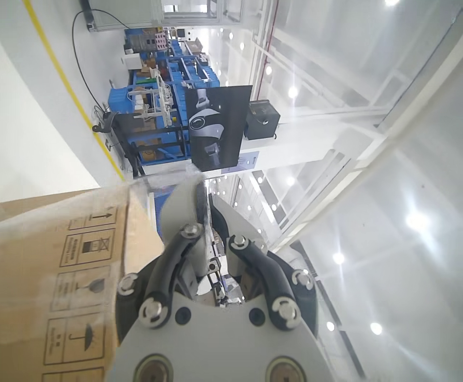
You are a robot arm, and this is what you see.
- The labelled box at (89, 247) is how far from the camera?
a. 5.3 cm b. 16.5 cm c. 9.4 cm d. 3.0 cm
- b
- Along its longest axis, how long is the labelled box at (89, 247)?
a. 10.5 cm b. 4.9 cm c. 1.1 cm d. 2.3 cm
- b
